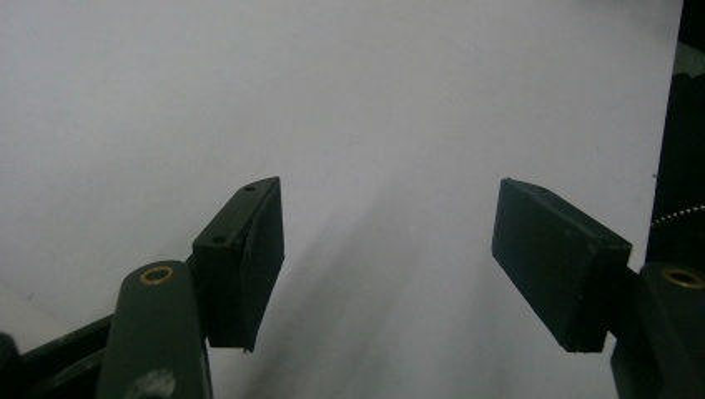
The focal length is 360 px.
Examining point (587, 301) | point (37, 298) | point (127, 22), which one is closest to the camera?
point (587, 301)

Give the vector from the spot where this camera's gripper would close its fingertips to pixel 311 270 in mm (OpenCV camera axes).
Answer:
(-24, 18, 17)

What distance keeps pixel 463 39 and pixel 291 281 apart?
16.2 cm

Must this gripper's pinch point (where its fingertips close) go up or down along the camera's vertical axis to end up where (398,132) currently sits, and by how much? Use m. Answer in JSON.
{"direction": "up", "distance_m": 0.038}

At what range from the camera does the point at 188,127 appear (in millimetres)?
152

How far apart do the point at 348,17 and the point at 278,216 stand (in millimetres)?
145

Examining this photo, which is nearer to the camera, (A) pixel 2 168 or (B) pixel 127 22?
(A) pixel 2 168

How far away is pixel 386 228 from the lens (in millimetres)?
141

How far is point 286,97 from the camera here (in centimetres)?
16.5

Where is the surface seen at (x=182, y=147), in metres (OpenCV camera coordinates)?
(-0.070, -0.021, 0.147)

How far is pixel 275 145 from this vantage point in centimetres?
15.2

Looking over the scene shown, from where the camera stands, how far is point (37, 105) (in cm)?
14.8

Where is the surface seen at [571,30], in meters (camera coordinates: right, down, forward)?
(0.132, -0.102, 0.217)

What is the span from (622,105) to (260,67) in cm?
19.0

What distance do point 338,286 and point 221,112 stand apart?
91 mm

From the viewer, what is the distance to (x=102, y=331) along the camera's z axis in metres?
0.062

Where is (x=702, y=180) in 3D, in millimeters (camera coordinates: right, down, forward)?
(172, -10, 176)

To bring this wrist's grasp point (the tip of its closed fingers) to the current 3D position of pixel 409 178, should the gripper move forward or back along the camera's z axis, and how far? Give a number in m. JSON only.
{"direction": "forward", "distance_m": 0.040}

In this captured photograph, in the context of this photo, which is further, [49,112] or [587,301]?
[49,112]

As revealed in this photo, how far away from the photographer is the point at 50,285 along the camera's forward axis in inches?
4.65

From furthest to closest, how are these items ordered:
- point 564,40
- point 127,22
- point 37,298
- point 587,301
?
point 564,40 > point 127,22 > point 37,298 > point 587,301

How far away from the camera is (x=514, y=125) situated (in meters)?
0.175

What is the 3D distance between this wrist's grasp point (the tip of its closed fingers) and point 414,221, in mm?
34

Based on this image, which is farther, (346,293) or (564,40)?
(564,40)

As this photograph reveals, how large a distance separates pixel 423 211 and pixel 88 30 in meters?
0.176

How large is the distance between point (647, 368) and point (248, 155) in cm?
13.6

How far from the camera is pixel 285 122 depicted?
159 mm
